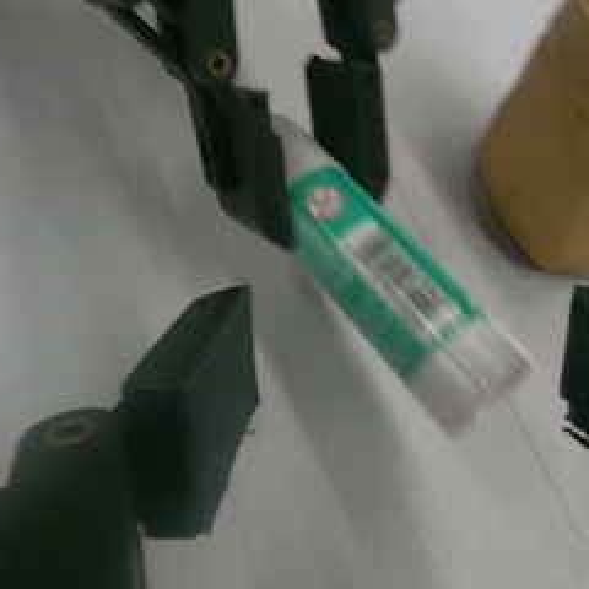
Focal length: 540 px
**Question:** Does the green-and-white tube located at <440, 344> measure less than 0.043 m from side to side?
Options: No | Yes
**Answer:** Yes

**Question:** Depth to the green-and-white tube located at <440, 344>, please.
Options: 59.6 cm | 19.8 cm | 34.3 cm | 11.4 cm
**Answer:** 11.4 cm

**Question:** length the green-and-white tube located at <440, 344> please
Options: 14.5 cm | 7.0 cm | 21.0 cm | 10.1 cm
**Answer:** 7.0 cm

